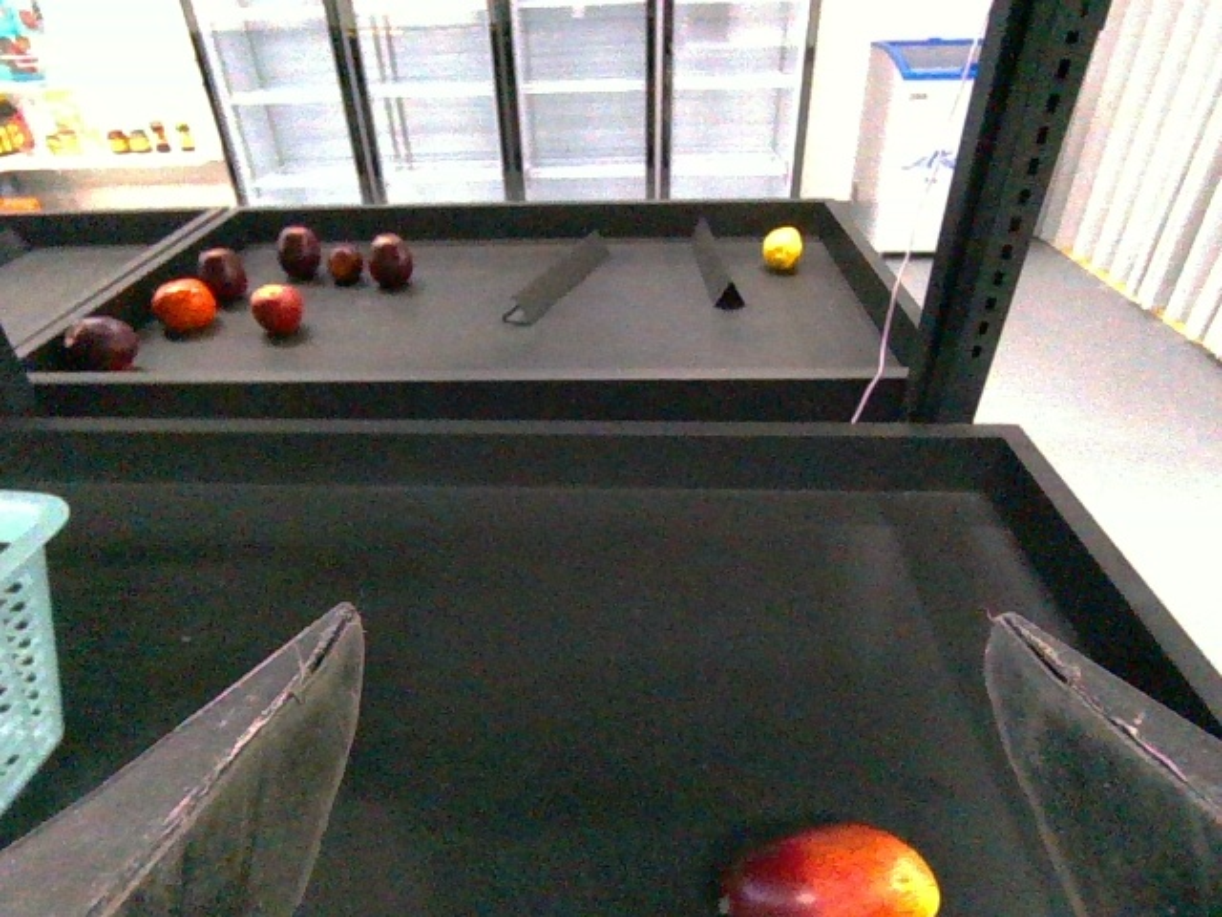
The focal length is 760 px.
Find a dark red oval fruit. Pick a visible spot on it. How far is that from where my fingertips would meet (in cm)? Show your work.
Where the fingertips would meet: at (671, 638), depth ≈ 10.0 cm
Dark red oval fruit: at (831, 877), depth ≈ 39.4 cm
Ahead = object depth - fingertip depth = 39.4 - 10.0 = 29.4 cm
Right of the fingertips ≈ 10.7 cm
Down from the fingertips ≈ 19.2 cm
Total distance = sqrt(ahead^2 + right^2 + down^2) = sqrt(29.4^2 + 10.7^2 + 19.2^2) = 36.7 cm
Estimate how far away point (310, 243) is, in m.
1.216
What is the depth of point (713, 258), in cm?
123.2
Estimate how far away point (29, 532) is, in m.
0.433
